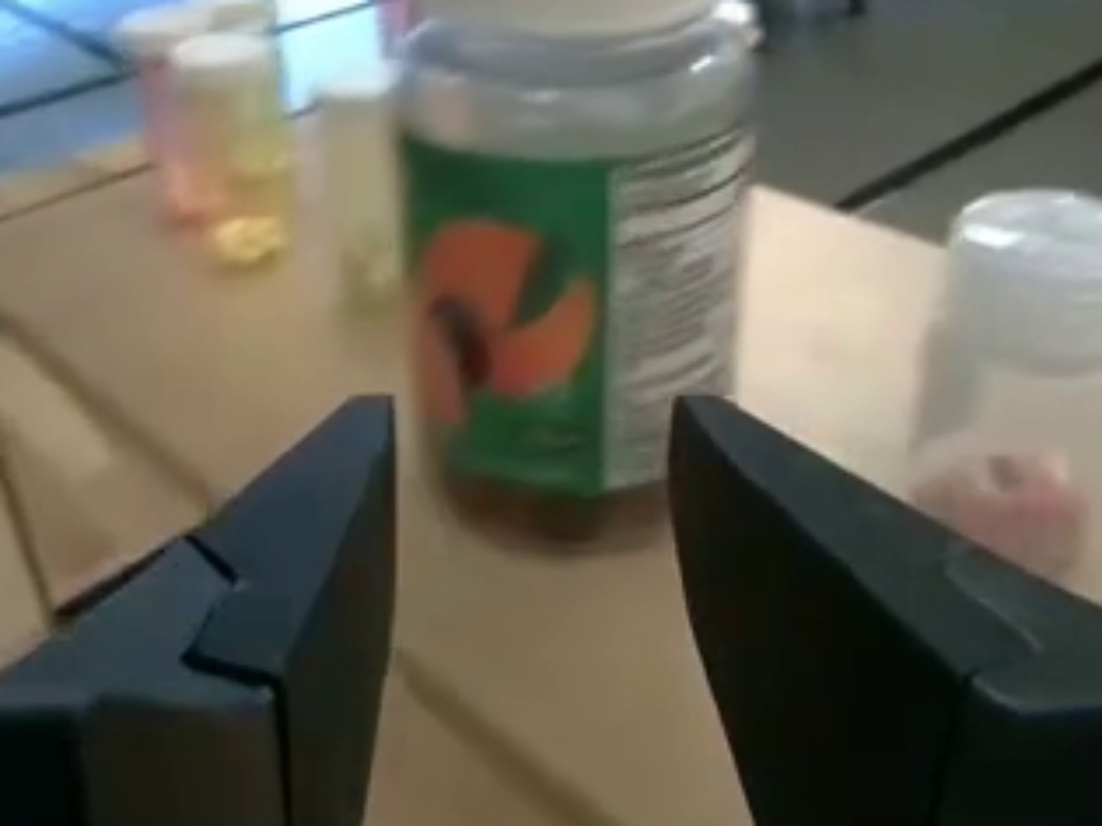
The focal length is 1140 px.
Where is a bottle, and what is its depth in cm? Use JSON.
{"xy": [578, 64], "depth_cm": 17.1}
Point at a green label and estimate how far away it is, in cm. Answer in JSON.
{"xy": [571, 253], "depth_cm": 17.9}
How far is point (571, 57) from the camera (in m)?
0.171
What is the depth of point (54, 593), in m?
0.410
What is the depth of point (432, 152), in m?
0.182
